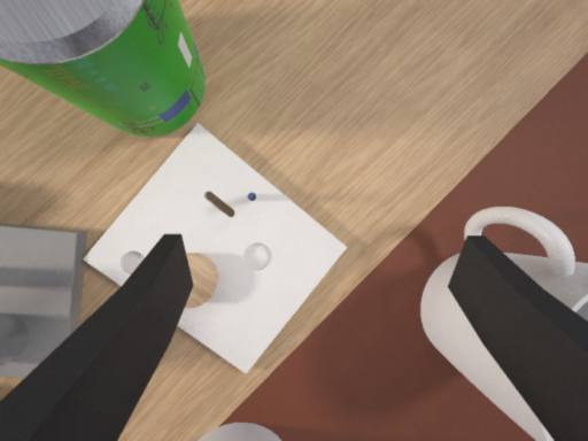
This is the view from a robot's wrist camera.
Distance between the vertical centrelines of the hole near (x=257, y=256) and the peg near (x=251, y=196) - 1.6in
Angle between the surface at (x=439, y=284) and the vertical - 5°
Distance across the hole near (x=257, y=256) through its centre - 0.8in
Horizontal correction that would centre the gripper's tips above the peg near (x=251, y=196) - 1.3in
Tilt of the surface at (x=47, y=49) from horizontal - 45°
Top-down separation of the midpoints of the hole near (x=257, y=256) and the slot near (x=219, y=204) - 1.7in
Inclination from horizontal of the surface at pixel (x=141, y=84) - 90°
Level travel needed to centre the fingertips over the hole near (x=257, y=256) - 1.0in
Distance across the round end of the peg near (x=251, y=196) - 0.2in
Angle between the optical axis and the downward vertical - 9°
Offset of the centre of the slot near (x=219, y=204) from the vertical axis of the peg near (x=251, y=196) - 0.9in
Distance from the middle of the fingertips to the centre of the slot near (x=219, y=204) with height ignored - 1.9in
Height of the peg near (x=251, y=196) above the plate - 1.2in
